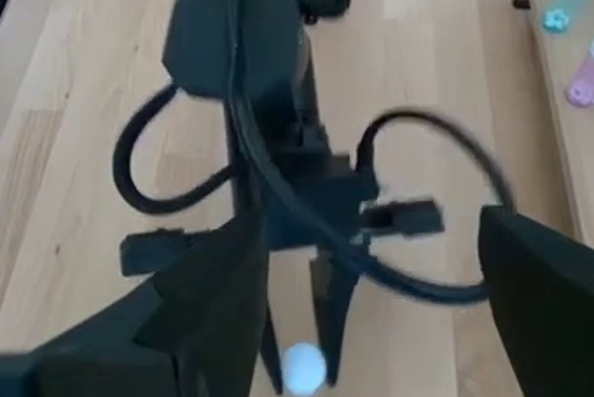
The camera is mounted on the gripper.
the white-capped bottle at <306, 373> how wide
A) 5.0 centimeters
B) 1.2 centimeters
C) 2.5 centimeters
C
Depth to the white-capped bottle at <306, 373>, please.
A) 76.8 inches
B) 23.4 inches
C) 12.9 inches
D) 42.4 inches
C
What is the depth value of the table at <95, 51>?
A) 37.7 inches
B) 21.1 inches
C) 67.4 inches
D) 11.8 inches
B
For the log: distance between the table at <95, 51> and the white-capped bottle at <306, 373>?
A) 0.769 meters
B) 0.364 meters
B
